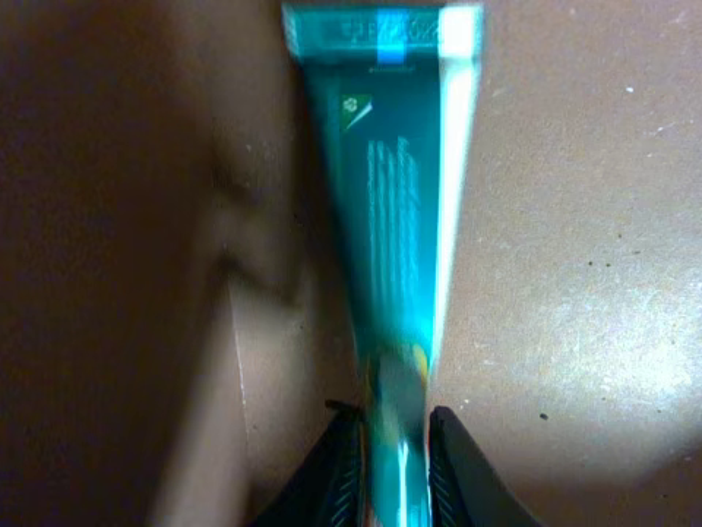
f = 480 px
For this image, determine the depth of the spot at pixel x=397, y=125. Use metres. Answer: 0.085 m
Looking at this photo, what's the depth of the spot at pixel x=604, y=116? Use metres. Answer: 0.094 m
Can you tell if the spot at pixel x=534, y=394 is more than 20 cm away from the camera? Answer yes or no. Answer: No
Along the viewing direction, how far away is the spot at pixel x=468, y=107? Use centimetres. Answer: 9.6 cm
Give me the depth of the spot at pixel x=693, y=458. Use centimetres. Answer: 11.9 cm
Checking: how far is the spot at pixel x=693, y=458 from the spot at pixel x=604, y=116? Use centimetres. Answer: 9.7 cm
